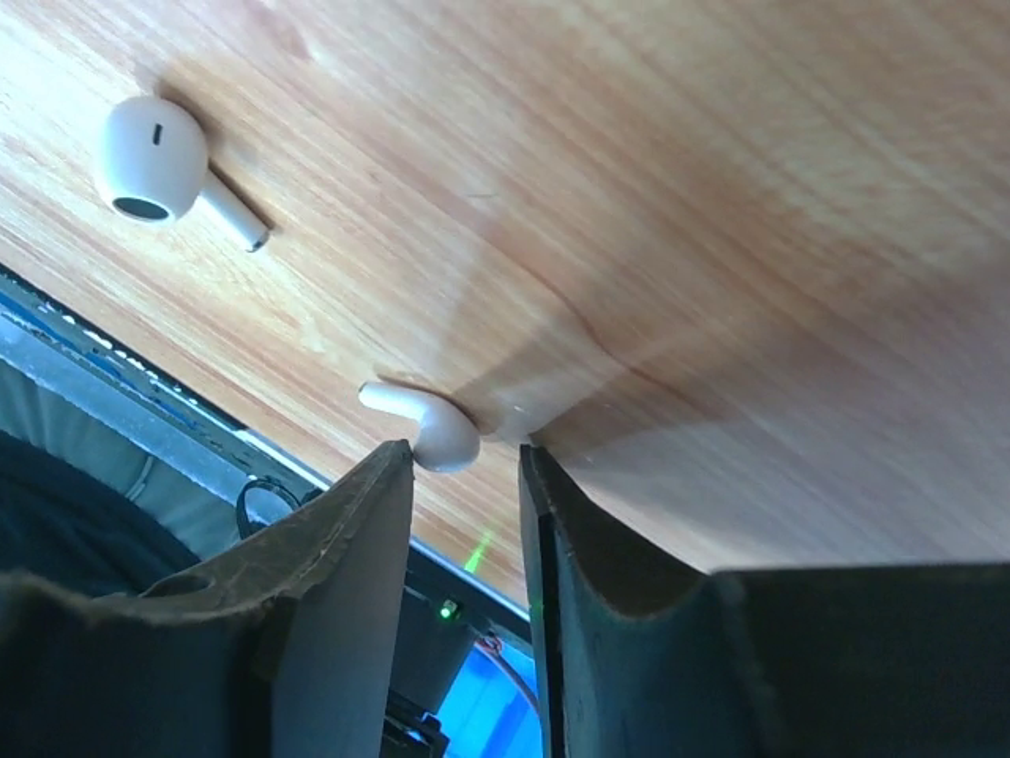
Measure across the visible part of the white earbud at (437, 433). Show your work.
Actual size ~ 2.5 cm
Endpoints: (393, 386), (466, 465)
Size in pixels = sqrt((466 - 393)**2 + (465 - 386)**2) = 108 px
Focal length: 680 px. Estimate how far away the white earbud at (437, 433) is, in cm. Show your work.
Depth = focal length * actual size / size in pixels = 680 * 2.5 / 108 = 15.7 cm
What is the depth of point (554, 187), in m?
0.08
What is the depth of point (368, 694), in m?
0.10
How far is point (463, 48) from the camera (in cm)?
6.6
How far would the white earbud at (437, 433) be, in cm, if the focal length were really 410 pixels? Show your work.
Depth = focal length * actual size / size in pixels = 410 * 2.5 / 108 = 9.5 cm
